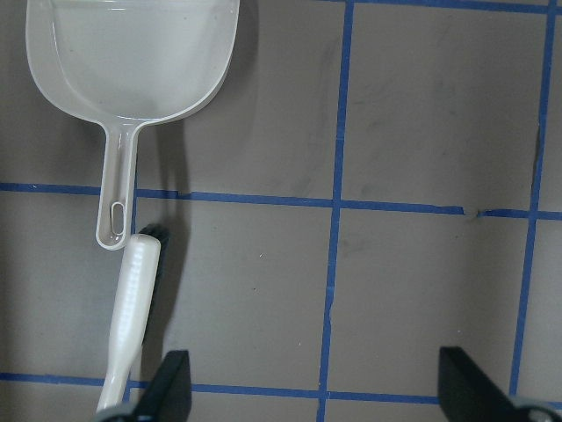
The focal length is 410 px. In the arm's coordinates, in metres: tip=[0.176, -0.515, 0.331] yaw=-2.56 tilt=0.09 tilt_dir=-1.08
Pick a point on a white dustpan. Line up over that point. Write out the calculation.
White dustpan: pixel (124, 65)
Spot straight below the gripper: (293, 256)
Gap right in the picture: about -0.192 m
Gap up in the picture: about 0.228 m
Picture right, in the arm's axes = (cos(yaw), sin(yaw)) = (cos(-2.56), sin(-2.56)) = (-0.836, -0.549)
Picture up, in the arm's axes = (-sin(yaw), cos(yaw)) = (0.549, -0.836)
Move = gap right * picture right + gap up * picture up = -0.192 * (-0.836, -0.549) + 0.228 * (0.549, -0.836) = (0.286, -0.085) m
Target = tip + move = (0.176, -0.515) + (0.286, -0.085) = (0.462, -0.600) m
Length of the move = sqrt(0.286^2 + (-0.085)^2) = 0.298 m
Already lined up (within 0.02 m)? 0.298 >= 0.02, so no
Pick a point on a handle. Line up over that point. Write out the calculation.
Handle: pixel (119, 160)
Spot straight below the gripper: (293, 256)
Gap right in the picture: about -0.175 m
Gap up in the picture: about 0.110 m
Picture right, in the arm's axes = (cos(yaw), sin(yaw)) = (cos(-2.56), sin(-2.56)) = (-0.836, -0.549)
Picture up, in the arm's axes = (-sin(yaw), cos(yaw)) = (0.549, -0.836)
Move = gap right * picture right + gap up * picture up = -0.175 * (-0.836, -0.549) + 0.110 * (0.549, -0.836) = (0.207, 0.004) m
Target = tip + move = (0.176, -0.515) + (0.207, 0.004) = (0.383, -0.511) m
Length of the move = sqrt(0.207^2 + 0.004^2) = 0.207 m
Already lined up (within 0.02 m)? 0.207 >= 0.02, so no
